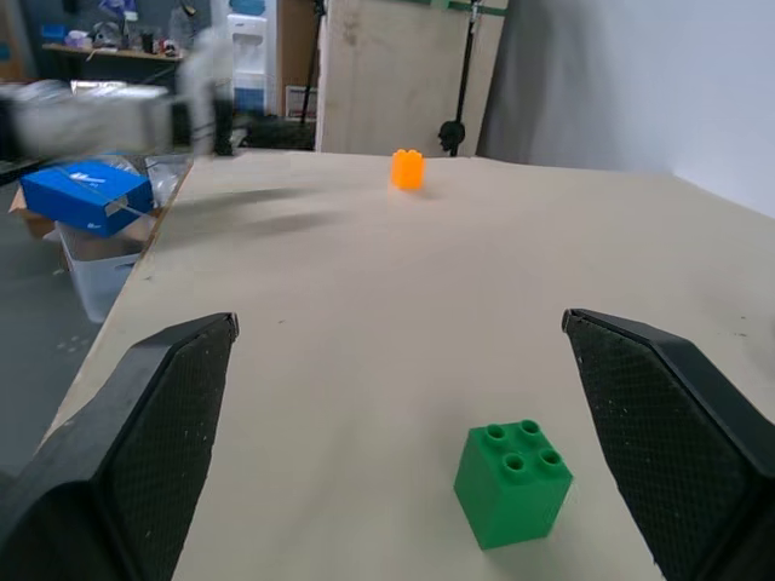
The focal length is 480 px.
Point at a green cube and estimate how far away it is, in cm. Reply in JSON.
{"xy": [512, 483], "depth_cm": 17.3}
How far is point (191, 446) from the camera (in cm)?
7.7
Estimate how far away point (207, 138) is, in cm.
43.0
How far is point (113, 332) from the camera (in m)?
0.28
